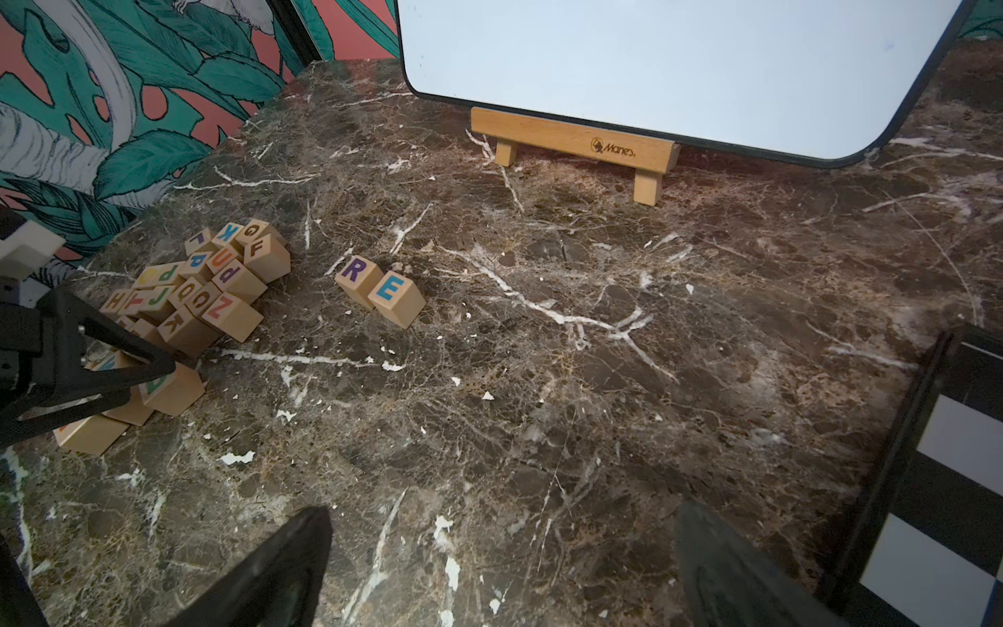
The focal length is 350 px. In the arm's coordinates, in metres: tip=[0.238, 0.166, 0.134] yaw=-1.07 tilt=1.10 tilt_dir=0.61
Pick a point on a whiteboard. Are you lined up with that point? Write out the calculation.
Whiteboard: pixel (795, 81)
Where the gripper would land, going straight down: (546, 561)
Error right in the picture ~ 0.180 m
Error up in the picture ~ 0.226 m
Picture right, in the arm's axes = (cos(yaw), sin(yaw)) = (cos(-1.07), sin(-1.07)) = (0.480, -0.877)
Picture up, in the arm's axes = (-sin(yaw), cos(yaw)) = (0.877, 0.480)
Move = error right * picture right + error up * picture up = 0.180 * (0.480, -0.877) + 0.226 * (0.877, 0.480) = (0.285, -0.049) m
Goal = tip + move = (0.238, 0.166) + (0.285, -0.049) = (0.523, 0.117) m
Length of the move = sqrt(0.285**2 + (-0.049)**2) = 0.289 m
Lined up (within 0.02 m)? 0.289 >= 0.02, so no
